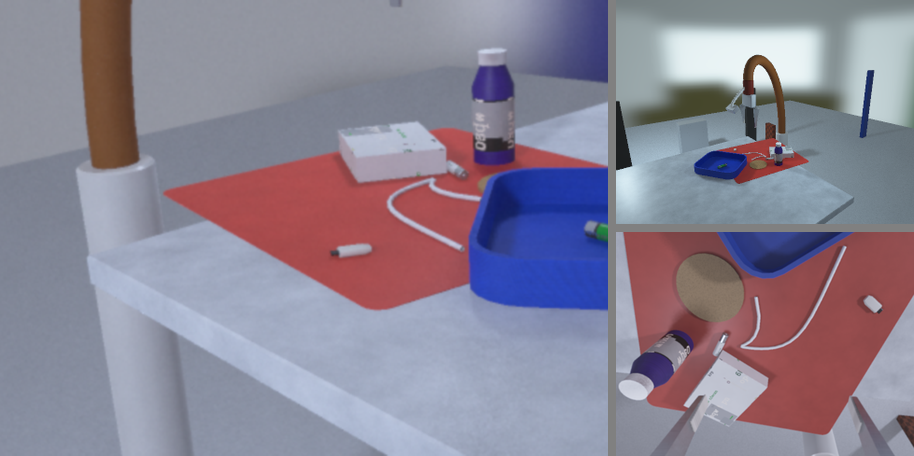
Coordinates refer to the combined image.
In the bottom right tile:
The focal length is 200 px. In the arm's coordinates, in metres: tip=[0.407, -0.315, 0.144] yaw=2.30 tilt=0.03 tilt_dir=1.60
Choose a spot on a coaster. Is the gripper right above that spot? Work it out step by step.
Coaster: pixel (710, 287)
Where the gripper would land: (780, 310)
Gap right in the image ≈ -0.098 m
Gap up in the image ≈ 0.034 m
Image right, in the arm's axes = (cos(yaw), sin(yaw)) = (cos(2.30), sin(2.30)) = (-0.666, 0.746)
Image up, in the arm's axes = (-sin(yaw), cos(yaw)) = (-0.746, -0.666)
Move = gap right × image right + gap up × image up = -0.098 × (-0.666, 0.746) + 0.034 × (-0.746, -0.666) = (0.040, -0.096) m
Target = tip + move = (0.407, -0.315) + (0.040, -0.096) = (0.447, -0.411) m
Distance to move = √(0.040² + (-0.096)²) = 0.104 m
Lined up (within 0.02 m)? 0.104 ≥ 0.02, so no
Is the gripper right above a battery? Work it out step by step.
Battery: pixel (721, 344)
Where the gripper would land: (780, 310)
Gap right in the image ≈ -0.097 m
Gap up in the image ≈ -0.051 m
Image right, in the arm's axes = (cos(yaw), sin(yaw)) = (cos(2.30), sin(2.30)) = (-0.666, 0.746)
Image up, in the arm's axes = (-sin(yaw), cos(yaw)) = (-0.746, -0.666)
Move = gap right × image right + gap up × image up = -0.097 × (-0.666, 0.746) + (-0.051) × (-0.746, -0.666) = (0.103, -0.038) m
Target = tip + move = (0.407, -0.315) + (0.103, -0.038) = (0.510, -0.353) m
Distance to move = √(0.103² + (-0.038)²) = 0.110 m
Lined up (within 0.02 m)? 0.110 ≥ 0.02, so no
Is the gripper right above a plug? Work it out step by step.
Plug: pixel (873, 304)
Where the gripper would land: (780, 310)
Gap right in the image ≈ 0.137 m
Gap up in the image ≈ 0.011 m
Image right, in the arm's axes = (cos(yaw), sin(yaw)) = (cos(2.30), sin(2.30)) = (-0.666, 0.746)
Image up, in the arm's axes = (-sin(yaw), cos(yaw)) = (-0.746, -0.666)
Move = gap right × image right + gap up × image up = 0.137 × (-0.666, 0.746) + 0.011 × (-0.746, -0.666) = (-0.099, 0.095) m
Target = tip + move = (0.407, -0.315) + (-0.099, 0.095) = (0.308, -0.220) m
Distance to move = √((-0.099)² + 0.095²) = 0.137 m
Lined up (within 0.02 m)? 0.137 ≥ 0.02, so no
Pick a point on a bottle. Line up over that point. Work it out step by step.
Bottle: pixel (656, 365)
Where the gripper would land: (780, 310)
Gap right in the image ≈ -0.154 m
Gap up in the image ≈ -0.040 m
Image right, in the arm's axes = (cos(yaw), sin(yaw)) = (cos(2.30), sin(2.30)) = (-0.666, 0.746)
Image up, in the arm's axes = (-sin(yaw), cos(yaw)) = (-0.746, -0.666)
Move = gap right × image right + gap up × image up = -0.154 × (-0.666, 0.746) + (-0.040) × (-0.746, -0.666) = (0.132, -0.088) m
Target = tip + move = (0.407, -0.315) + (0.132, -0.088) = (0.539, -0.403) m
Distance to move = √(0.132² + (-0.088)²) = 0.159 m
Lined up already (within 0.02 m)? 0.159 ≥ 0.02, so no
